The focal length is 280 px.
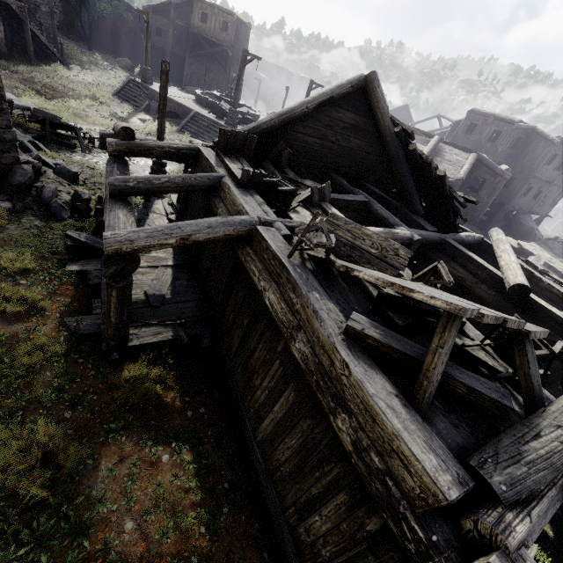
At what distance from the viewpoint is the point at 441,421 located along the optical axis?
9.94 feet

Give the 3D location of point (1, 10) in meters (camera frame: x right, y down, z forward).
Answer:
(-22.16, -21.40, 22.27)

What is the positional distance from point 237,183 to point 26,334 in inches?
201

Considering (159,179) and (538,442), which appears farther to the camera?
(159,179)

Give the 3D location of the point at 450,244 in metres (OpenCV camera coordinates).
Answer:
(5.08, -1.12, 8.44)

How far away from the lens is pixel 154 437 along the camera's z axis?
493cm

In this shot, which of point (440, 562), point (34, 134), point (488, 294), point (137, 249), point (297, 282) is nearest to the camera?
point (440, 562)

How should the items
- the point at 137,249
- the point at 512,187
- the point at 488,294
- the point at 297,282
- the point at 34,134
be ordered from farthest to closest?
1. the point at 512,187
2. the point at 34,134
3. the point at 488,294
4. the point at 137,249
5. the point at 297,282

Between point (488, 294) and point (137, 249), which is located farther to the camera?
point (488, 294)

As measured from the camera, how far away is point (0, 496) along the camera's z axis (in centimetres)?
360

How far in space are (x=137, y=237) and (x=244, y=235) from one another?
5.80ft

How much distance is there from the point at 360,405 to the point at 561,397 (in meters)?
2.00

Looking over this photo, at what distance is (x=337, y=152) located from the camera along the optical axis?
1037cm

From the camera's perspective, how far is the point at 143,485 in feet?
14.3

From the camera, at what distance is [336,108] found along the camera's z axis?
366 inches

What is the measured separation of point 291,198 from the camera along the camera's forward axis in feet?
21.0

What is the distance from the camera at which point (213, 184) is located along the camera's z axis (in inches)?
261

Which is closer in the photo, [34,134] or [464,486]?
[464,486]

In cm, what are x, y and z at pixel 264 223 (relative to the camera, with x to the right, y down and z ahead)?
(-32, -109, 525)

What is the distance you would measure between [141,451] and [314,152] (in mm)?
9758

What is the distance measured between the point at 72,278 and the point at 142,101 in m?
22.9

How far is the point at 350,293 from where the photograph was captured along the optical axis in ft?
14.8

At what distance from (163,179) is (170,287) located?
9.16 ft
